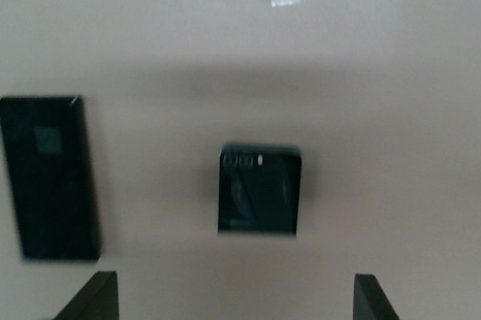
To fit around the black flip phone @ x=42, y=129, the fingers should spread three inches.
